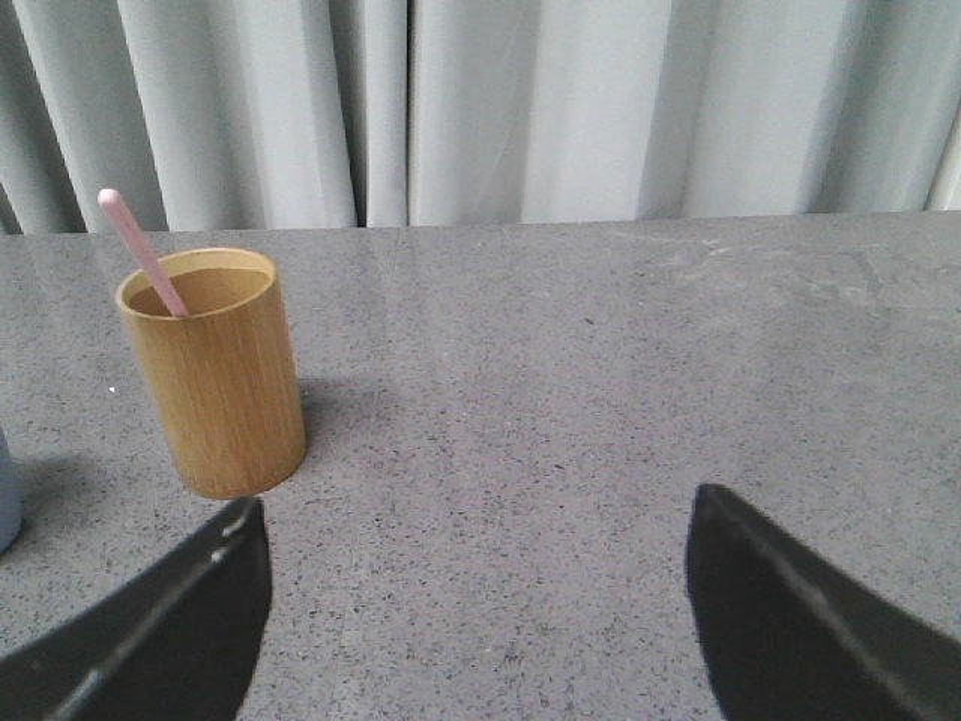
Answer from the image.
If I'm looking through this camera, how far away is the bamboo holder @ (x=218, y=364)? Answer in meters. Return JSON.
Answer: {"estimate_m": 0.389}
